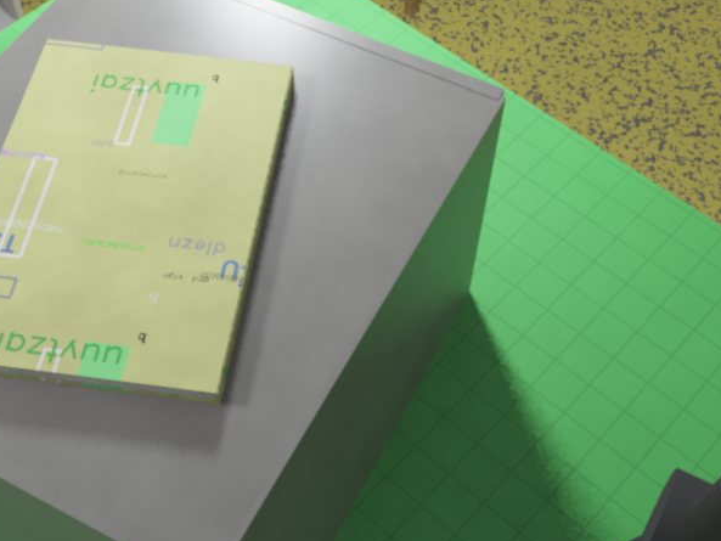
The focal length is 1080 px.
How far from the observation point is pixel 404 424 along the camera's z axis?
828 mm

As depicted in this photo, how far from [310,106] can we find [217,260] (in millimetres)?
139

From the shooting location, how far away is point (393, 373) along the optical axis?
0.728 metres

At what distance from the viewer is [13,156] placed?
0.647 meters

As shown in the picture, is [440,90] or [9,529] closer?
[9,529]

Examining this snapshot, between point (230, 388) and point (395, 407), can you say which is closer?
point (230, 388)

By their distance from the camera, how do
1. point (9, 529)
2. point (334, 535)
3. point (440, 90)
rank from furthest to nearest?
1. point (334, 535)
2. point (440, 90)
3. point (9, 529)

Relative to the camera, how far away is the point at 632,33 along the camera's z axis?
7.548 feet

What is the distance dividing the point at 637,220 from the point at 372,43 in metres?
0.338

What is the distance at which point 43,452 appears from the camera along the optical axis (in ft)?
1.819

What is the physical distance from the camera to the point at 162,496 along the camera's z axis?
543 mm

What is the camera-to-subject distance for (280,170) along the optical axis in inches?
26.01

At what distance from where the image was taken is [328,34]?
28.59 inches

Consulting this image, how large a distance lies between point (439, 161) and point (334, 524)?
0.885 feet

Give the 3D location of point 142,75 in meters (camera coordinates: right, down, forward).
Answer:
(-0.139, -0.124, 0.685)

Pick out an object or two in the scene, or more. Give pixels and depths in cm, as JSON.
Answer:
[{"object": "book", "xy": [124, 220], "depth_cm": 62.2}]

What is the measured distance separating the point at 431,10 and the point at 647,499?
1.698 m

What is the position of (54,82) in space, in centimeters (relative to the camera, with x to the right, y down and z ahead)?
(-19.4, -11.9, 68.1)
